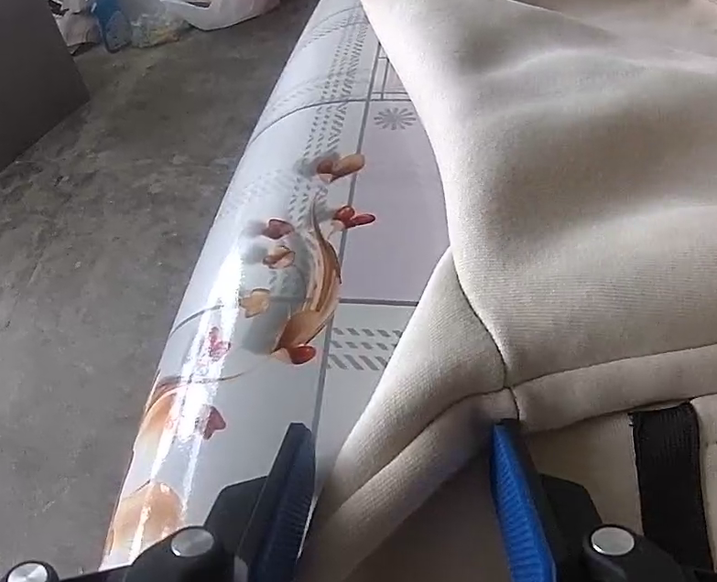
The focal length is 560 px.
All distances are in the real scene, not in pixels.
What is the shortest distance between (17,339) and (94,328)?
164 millimetres

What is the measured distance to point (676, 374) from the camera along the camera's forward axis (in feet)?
0.388

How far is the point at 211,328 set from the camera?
16.4 cm

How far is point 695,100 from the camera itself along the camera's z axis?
0.154m

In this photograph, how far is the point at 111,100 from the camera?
3.939 feet

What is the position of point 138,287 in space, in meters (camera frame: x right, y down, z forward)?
(-0.344, -0.006, 0.831)

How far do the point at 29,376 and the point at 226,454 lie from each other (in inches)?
31.38

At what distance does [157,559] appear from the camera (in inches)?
2.86

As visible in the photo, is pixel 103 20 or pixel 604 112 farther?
pixel 103 20

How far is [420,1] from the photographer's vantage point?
0.688ft

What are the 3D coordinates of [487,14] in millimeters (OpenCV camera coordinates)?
(50, -112, 203)

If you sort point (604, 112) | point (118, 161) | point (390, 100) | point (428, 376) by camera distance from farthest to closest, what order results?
1. point (118, 161)
2. point (390, 100)
3. point (604, 112)
4. point (428, 376)

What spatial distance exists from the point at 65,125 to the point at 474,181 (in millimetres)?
1316

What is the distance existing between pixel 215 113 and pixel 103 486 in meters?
0.754

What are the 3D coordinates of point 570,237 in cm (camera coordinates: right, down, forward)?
(5.4, -1.4, 13.7)

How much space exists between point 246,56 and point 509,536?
129.8 cm

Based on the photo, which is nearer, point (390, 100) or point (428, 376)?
point (428, 376)

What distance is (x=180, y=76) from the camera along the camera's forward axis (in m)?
1.206

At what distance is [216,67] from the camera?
1199 millimetres

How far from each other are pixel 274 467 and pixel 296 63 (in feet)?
0.724

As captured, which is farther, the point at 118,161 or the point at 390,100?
the point at 118,161

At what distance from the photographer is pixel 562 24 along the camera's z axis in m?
0.206

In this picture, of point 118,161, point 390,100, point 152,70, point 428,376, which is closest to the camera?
point 428,376
